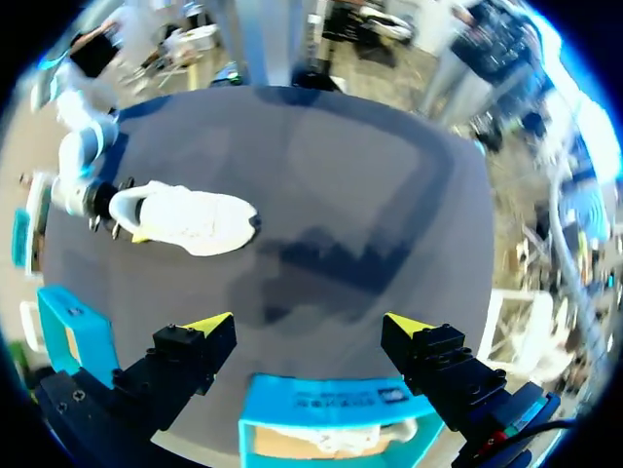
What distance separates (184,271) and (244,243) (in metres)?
0.148

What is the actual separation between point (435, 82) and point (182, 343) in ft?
5.297

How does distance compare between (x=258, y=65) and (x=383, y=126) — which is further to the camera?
(x=258, y=65)

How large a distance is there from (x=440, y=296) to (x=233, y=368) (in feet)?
1.510

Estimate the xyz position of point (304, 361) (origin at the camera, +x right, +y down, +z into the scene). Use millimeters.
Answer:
(-11, 231, 340)

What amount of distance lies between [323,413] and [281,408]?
0.064 metres

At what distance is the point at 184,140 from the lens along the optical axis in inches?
14.61

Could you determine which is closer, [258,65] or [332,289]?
[332,289]

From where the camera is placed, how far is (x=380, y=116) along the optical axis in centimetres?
41.6

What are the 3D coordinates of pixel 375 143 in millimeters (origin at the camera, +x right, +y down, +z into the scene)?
(144, -209, 405)

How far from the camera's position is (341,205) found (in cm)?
38.1

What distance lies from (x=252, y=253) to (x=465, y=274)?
48.6 cm

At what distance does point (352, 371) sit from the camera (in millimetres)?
344

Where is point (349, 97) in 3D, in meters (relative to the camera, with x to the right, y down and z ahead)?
(0.099, -0.351, 0.416)

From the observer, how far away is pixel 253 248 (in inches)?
14.11

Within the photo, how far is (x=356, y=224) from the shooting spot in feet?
1.246

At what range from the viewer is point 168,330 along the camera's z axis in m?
0.068

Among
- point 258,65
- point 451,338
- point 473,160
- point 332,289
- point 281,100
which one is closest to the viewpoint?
point 451,338

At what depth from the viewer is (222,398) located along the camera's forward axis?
31.2 centimetres

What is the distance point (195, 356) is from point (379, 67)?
2260 millimetres

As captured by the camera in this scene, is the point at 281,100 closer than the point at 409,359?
No

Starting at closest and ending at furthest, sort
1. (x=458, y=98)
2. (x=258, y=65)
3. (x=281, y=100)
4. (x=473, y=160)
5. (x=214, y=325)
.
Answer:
(x=214, y=325), (x=281, y=100), (x=473, y=160), (x=258, y=65), (x=458, y=98)

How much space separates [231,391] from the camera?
31.7 cm
